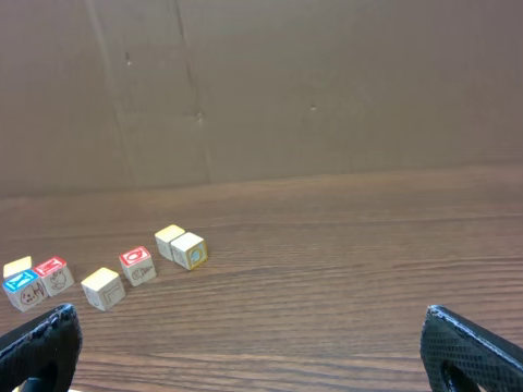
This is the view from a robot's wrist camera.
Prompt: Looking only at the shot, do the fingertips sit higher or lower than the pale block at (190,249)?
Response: In the shot, the fingertips appear lower than the pale block at (190,249).

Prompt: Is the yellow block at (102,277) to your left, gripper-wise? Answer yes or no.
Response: Yes

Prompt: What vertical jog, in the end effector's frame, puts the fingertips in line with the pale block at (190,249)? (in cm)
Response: You'd move 16.1 cm down.

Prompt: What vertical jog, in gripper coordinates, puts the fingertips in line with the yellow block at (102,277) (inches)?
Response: It's 6.7 in down.

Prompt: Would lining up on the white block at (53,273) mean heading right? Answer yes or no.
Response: No

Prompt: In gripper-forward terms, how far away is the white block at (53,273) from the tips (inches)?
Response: Roughly 10.3 in.

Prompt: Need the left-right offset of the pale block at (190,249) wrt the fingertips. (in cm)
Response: For the pale block at (190,249): 7.1 cm left.

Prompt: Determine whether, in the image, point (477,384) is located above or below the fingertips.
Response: In the image, point (477,384) is below the fingertips.

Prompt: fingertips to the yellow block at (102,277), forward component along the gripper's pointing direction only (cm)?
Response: Still 23.9 cm.

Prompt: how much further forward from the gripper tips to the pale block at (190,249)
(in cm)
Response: About 27.9 cm, forward only.

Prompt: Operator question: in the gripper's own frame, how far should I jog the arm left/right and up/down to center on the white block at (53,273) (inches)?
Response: Move 9.0 in left and 7.2 in down.

